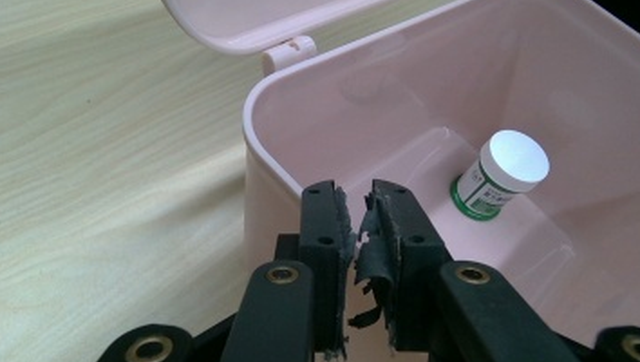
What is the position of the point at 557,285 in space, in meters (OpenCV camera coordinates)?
(0.163, 0.071, 0.265)

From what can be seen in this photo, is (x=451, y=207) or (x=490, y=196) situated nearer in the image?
(x=490, y=196)

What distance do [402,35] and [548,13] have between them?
11.5 cm

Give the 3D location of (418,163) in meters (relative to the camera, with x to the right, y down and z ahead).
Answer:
(0.075, -0.013, 0.300)

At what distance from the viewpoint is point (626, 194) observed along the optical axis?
0.244m

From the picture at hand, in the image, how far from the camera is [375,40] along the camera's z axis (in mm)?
169

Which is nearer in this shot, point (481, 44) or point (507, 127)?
point (481, 44)

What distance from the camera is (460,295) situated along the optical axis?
0.065m

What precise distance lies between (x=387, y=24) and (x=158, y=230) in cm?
29.6

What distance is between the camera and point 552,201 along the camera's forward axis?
0.284 metres

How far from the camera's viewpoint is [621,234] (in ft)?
0.840

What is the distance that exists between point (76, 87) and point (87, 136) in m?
0.045

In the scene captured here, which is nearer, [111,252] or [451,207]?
[111,252]

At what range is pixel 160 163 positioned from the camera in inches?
10.05

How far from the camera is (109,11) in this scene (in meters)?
0.324

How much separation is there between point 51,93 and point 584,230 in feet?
1.255

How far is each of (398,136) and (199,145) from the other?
13.8 cm

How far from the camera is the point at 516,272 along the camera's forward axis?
0.864ft

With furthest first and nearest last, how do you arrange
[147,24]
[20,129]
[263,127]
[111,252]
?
[147,24]
[20,129]
[111,252]
[263,127]

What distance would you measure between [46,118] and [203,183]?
11.3 centimetres

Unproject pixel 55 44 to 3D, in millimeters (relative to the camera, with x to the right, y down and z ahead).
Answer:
(-197, -101, 293)

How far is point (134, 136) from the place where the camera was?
10.33 inches

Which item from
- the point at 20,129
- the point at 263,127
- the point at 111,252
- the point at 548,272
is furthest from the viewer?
the point at 548,272
